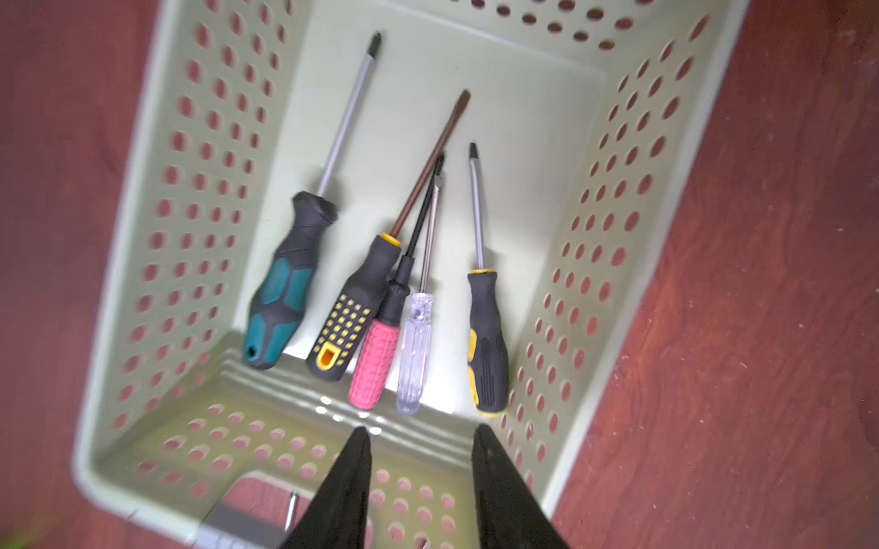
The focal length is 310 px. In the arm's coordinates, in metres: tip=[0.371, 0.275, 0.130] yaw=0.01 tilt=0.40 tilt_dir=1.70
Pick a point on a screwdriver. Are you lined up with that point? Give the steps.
Screwdriver: pixel (486, 353)
Going straight down, the gripper lands at: (437, 339)
Offset right in the image ≈ 0.031 m
Offset up in the image ≈ 0.000 m
Image right, in the arm's axes = (cos(yaw), sin(yaw)) = (cos(0.01), sin(0.01)) = (1.000, 0.010)
Image up, in the arm's axes = (-sin(yaw), cos(yaw)) = (-0.010, 1.000)
Move = offset right * image right + offset up * image up = 0.031 * (1.000, 0.010) + 0.000 * (-0.010, 1.000) = (0.031, 0.000) m
New position = tip + move = (0.371, 0.275) + (0.031, 0.000) = (0.402, 0.275) m
Length of the move = sqrt(0.031^2 + 0.000^2) = 0.031 m
Lined up (within 0.02 m)? 0.031 >= 0.02, so no
